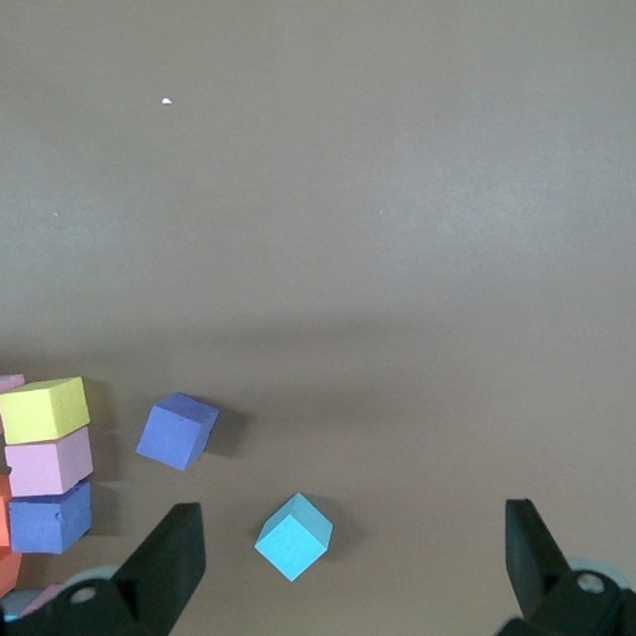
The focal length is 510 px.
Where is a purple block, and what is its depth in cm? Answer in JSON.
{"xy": [44, 467], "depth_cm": 57.4}
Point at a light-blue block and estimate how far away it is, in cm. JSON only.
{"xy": [294, 539], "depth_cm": 58.2}
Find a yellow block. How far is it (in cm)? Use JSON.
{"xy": [40, 411], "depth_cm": 56.7}
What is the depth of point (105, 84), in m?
0.578
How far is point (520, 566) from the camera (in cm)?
13.6
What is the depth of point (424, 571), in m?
0.644
